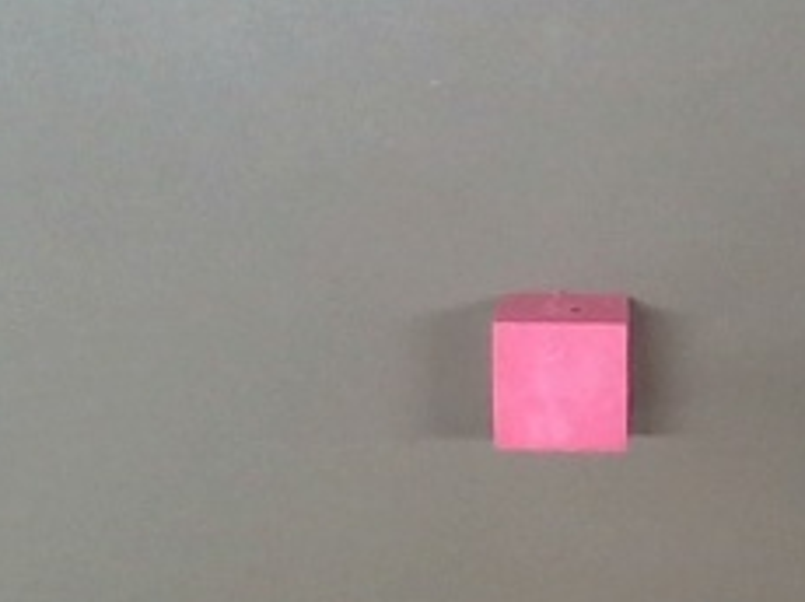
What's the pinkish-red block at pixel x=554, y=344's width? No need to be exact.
Roughly 6 centimeters.

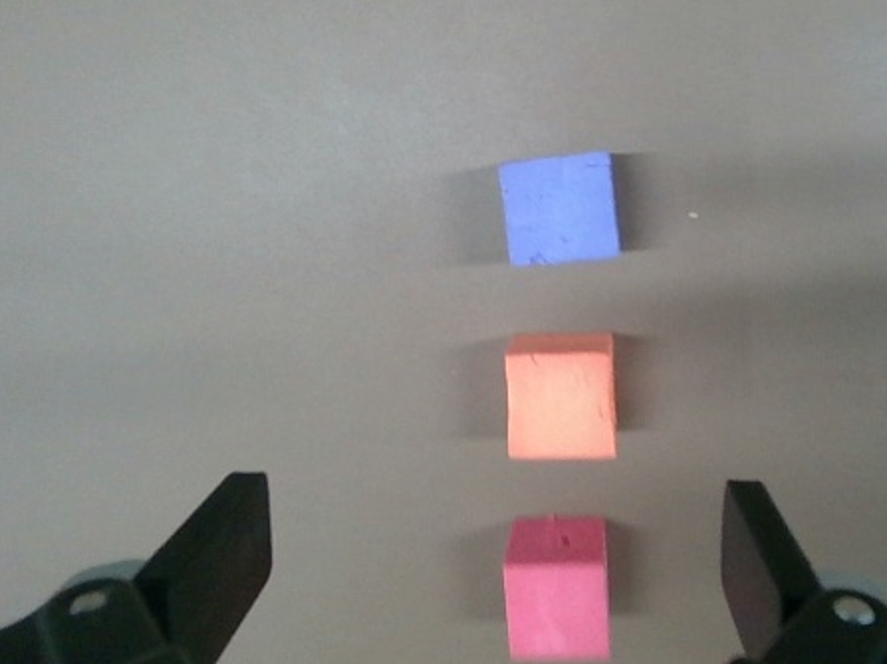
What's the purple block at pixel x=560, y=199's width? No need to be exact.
Roughly 6 centimeters.

